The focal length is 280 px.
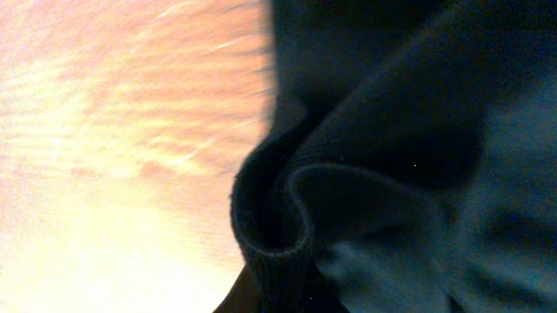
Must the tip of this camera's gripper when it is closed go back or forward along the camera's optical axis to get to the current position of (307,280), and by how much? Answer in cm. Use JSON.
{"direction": "back", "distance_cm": 3.0}

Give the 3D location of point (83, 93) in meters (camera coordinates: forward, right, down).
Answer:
(0.190, -0.134, -0.043)

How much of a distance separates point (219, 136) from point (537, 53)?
139mm

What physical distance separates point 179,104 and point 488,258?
0.559ft

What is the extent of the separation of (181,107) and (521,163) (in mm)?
162

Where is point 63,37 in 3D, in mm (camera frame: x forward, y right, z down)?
(183, -142, -78)

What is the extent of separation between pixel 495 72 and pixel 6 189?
38.3cm

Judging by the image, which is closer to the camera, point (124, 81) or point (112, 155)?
point (124, 81)

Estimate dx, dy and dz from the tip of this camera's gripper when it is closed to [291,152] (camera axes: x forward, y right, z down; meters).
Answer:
(0.044, 0.006, -0.036)

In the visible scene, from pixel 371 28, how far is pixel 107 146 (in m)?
0.183

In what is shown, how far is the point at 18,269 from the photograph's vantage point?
30.4 cm

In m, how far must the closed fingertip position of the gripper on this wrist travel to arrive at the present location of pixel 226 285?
0.112

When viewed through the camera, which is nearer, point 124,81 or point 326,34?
point 326,34

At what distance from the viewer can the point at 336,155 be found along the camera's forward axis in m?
0.132

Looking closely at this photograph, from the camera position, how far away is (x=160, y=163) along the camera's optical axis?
180mm

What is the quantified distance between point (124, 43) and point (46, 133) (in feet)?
0.379

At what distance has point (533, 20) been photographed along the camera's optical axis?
9.6 centimetres

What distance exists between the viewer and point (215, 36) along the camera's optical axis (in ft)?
0.466

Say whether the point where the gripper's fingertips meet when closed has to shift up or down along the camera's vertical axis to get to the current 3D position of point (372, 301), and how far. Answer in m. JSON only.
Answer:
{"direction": "down", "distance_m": 0.043}

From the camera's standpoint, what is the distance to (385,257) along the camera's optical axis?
13.9 cm

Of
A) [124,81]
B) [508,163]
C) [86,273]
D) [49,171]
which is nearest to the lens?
[508,163]

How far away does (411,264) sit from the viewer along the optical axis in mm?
135

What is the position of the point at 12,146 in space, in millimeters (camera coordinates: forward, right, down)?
(242, -232, -9)

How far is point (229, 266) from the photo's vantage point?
182mm

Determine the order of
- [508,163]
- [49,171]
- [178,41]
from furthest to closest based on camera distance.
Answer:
[49,171]
[178,41]
[508,163]

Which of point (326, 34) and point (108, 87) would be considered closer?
point (326, 34)

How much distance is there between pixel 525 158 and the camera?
4.18 inches
